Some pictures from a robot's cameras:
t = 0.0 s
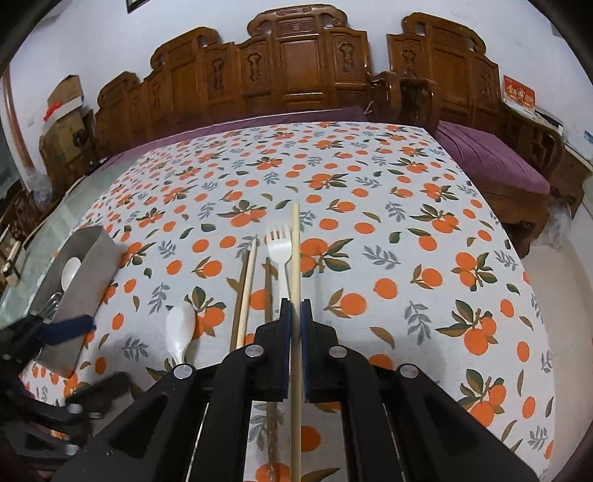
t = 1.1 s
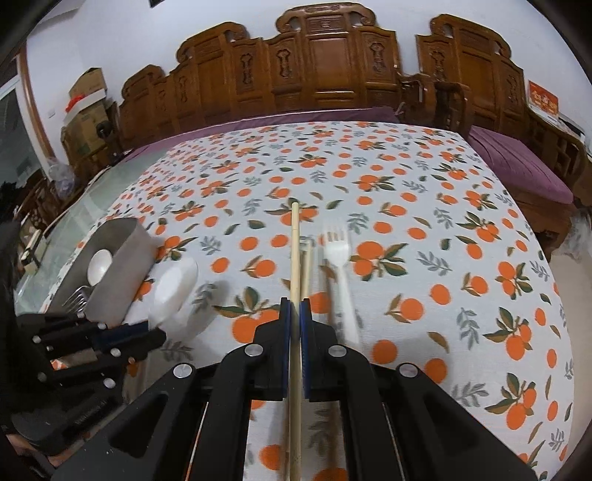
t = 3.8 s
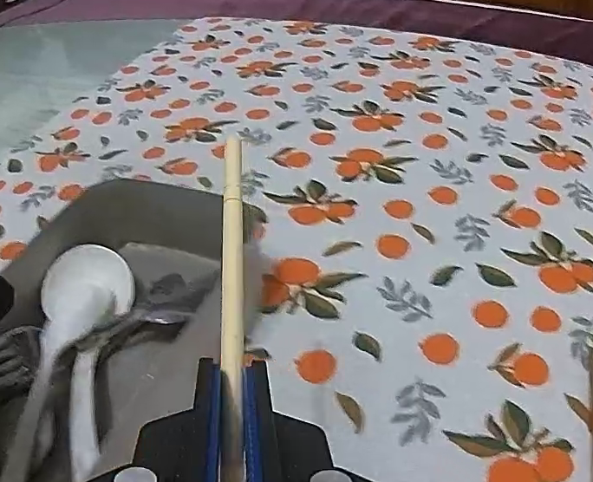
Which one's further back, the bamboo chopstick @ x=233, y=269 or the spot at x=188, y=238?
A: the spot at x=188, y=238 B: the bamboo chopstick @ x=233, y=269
A
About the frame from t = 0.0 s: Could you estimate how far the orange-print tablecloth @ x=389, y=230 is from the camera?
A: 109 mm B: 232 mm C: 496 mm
B
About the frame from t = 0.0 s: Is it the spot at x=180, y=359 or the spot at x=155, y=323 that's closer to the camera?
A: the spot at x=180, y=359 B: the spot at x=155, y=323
A
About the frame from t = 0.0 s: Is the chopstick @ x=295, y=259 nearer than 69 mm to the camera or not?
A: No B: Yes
A
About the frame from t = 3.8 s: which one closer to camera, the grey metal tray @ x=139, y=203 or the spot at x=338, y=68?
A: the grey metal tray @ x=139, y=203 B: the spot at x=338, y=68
A
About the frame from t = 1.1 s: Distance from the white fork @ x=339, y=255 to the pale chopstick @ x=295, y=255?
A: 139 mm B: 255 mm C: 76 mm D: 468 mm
C
